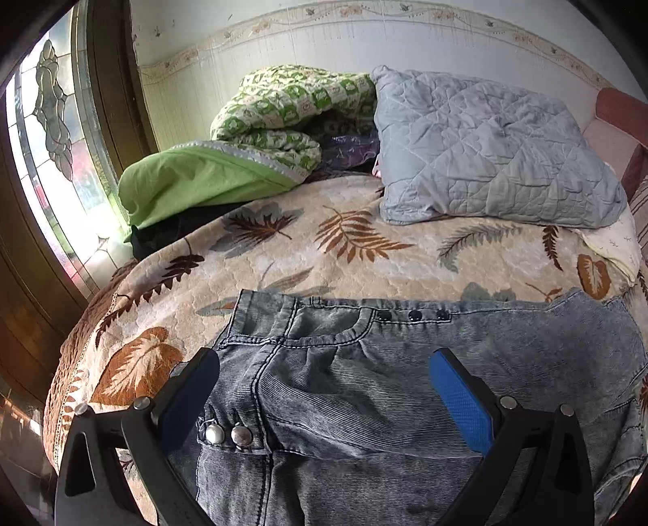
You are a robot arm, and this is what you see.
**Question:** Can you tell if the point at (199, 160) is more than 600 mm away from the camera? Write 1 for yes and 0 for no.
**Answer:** 0

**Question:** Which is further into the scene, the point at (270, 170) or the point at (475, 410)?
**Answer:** The point at (270, 170).

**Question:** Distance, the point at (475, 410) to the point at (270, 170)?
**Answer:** 464 mm.

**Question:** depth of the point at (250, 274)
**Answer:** 370 mm.

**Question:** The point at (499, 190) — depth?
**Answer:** 337 mm.

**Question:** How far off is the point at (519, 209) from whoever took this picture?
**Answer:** 333 mm.

